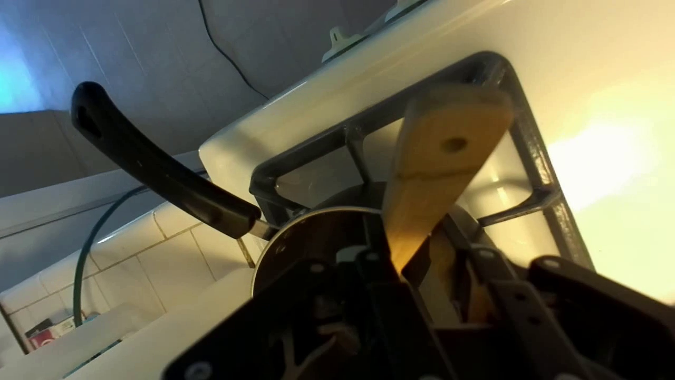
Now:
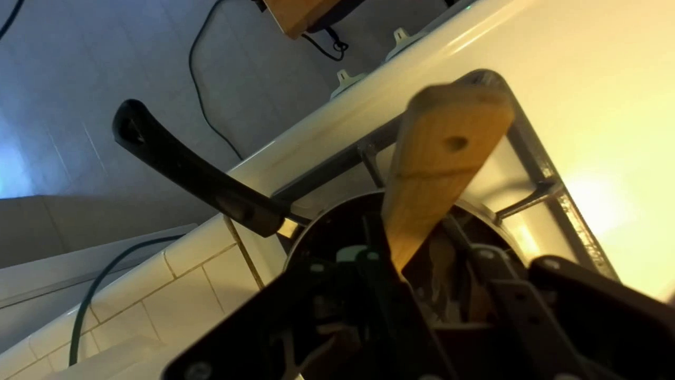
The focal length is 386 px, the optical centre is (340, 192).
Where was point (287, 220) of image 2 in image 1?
[257, 223]
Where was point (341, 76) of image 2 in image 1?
[334, 37]
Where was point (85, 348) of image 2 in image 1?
[89, 290]
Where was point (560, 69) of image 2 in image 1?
[581, 58]
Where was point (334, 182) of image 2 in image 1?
[320, 162]
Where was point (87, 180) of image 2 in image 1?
hidden
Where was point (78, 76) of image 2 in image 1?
out of view
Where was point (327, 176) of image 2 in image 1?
[312, 155]
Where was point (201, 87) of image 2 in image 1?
[204, 0]
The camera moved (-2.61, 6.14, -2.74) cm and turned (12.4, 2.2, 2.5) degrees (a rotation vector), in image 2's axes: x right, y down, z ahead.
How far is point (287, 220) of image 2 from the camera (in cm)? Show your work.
Match in image 1: (257, 223)
Lens distortion: small
Corrected for the turn = (257, 223) rotated by (-12.4, -2.2, -2.5) degrees = (241, 315)
Shift in y = 315 - 220 = 95 px
Pixels from centre = 315 - 192 = 123 px
Depth = (focal length * move down - pixels from centre * move ahead) / shift = (386 * 6.14 - 123 * (-2.74)) / 95 = (2370.04 - (-337.02)) / 95 = 2707.06 / 95 = 28.5 cm
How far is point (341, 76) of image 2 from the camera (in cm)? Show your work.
Match in image 1: (334, 37)
Lens distortion: small
Corrected for the turn = (334, 37) rotated by (-12.4, -2.2, -2.5) degrees = (315, 128)
Shift in y = 128 - 76 = 52 px
Pixels from centre = 128 - 192 = -64 px
Depth = (focal length * move down - pixels from centre * move ahead) / shift = (386 * 6.14 - (-64) * (-2.74)) / 52 = (2370.04 - 175.36) / 52 = 2194.68 / 52 = 42.2 cm
